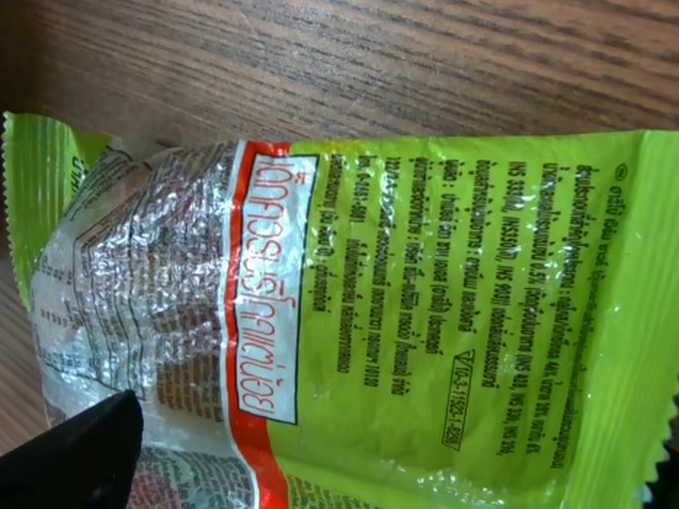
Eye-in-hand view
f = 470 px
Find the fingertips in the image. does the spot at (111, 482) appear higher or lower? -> Lower.
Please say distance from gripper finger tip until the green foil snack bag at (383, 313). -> Approximately 1.2 inches.
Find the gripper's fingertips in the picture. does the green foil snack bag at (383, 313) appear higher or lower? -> Higher.
